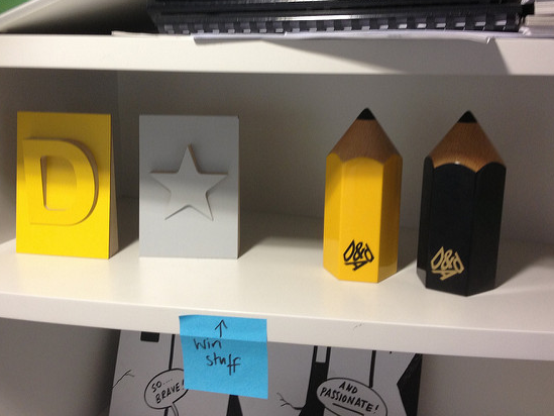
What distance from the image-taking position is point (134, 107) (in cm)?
91

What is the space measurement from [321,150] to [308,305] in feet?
1.20

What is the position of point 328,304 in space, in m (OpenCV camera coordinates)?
(0.05, 0.10, 0.54)

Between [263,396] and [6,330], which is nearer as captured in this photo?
[263,396]

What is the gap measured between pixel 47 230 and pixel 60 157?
10 cm

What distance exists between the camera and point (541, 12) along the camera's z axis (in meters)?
0.44

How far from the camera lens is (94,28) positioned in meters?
0.71

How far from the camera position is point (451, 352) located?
50 centimetres

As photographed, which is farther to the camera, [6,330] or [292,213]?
[292,213]

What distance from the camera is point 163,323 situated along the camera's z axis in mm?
533

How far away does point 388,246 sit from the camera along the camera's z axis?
607 mm

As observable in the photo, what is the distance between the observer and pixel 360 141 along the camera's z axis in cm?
58

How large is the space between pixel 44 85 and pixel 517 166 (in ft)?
2.34

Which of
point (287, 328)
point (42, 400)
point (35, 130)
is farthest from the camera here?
point (42, 400)

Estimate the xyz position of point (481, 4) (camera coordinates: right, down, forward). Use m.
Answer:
(0.18, -0.18, 0.45)

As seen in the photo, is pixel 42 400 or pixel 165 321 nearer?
pixel 165 321

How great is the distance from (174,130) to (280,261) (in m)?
0.22

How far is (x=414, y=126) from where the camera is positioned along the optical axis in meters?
0.80

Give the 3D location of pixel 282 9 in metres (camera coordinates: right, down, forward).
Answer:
(0.00, -0.19, 0.49)

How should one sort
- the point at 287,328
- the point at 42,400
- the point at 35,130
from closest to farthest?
the point at 287,328 → the point at 35,130 → the point at 42,400

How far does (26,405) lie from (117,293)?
330 mm

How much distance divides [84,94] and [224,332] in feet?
1.63

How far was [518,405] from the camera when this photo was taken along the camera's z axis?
2.81 feet
